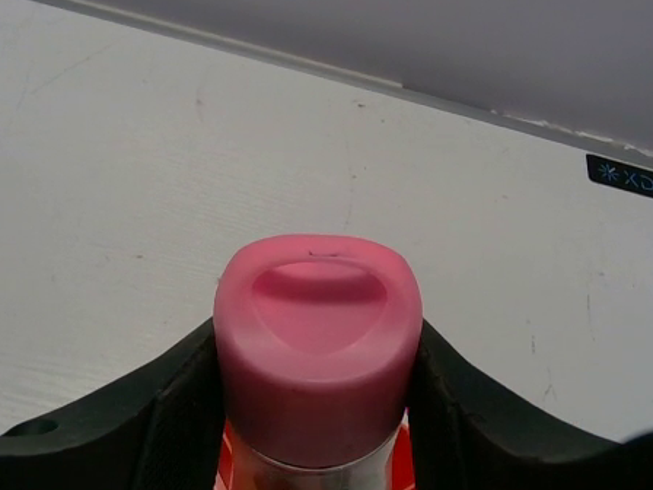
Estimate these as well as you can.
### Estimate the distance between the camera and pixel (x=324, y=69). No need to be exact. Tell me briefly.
53 cm from the camera.

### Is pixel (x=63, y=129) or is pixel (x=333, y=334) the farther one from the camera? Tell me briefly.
Pixel (x=63, y=129), I'd say.

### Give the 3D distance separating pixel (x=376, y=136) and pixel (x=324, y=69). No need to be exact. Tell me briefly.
10 cm or so.

